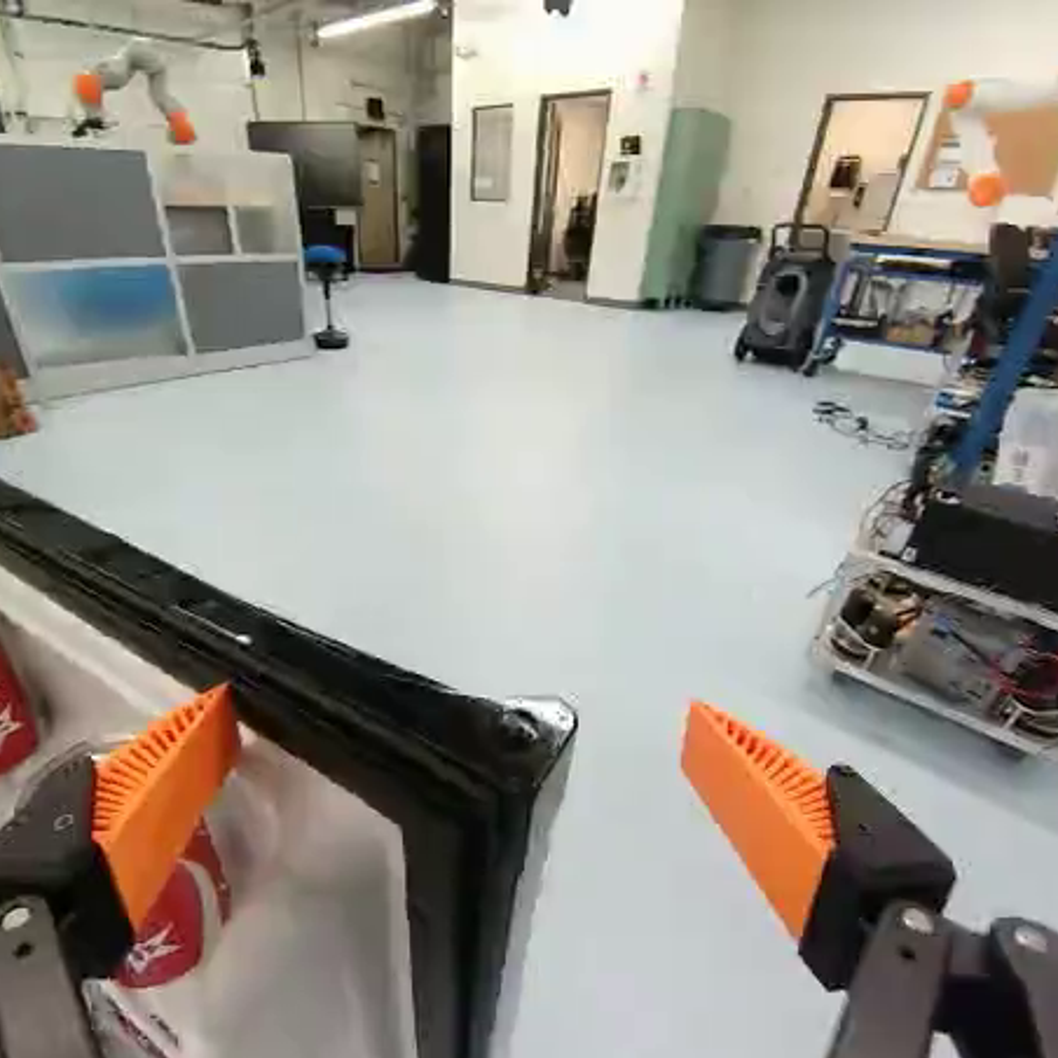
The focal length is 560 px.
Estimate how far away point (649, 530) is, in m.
1.974
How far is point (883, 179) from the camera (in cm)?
494.2
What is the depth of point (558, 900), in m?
0.876
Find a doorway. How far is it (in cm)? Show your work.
Position in the image: (871, 129)
Edge pixels: (813, 144), (903, 168)
Size in the image = sqrt((903 - 813)^2 + (168 - 144)^2) = 93 px
Actual size: about 81.9 cm
Depth = focal length * actual size / size in the image = 560 * 81.9 / 93 = 493.2 cm
